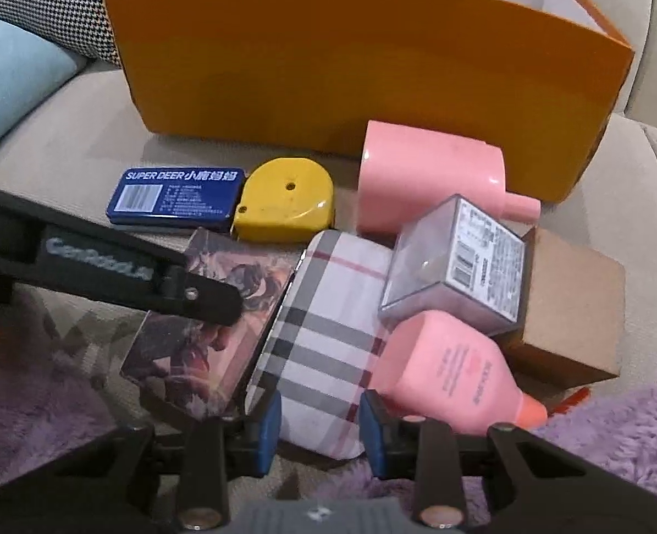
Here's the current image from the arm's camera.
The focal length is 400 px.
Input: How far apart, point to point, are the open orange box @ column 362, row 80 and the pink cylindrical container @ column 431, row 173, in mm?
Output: ~68mm
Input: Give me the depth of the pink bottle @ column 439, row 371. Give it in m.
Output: ~0.137m
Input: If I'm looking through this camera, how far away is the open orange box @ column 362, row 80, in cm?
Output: ~20.5cm
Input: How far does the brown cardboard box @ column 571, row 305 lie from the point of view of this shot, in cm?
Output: ~15.3cm
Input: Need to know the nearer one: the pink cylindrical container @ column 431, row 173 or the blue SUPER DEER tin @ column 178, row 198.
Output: the pink cylindrical container
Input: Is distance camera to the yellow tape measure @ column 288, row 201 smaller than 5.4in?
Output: no
